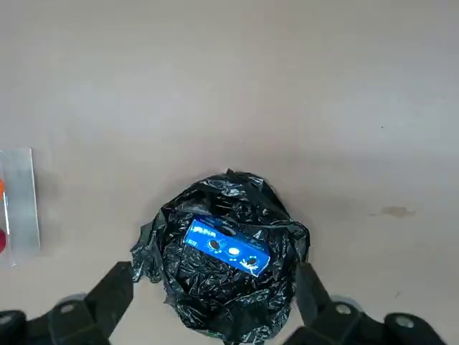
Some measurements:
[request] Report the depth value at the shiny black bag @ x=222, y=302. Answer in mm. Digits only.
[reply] 636
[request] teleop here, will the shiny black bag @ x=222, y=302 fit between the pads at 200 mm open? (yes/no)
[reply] No
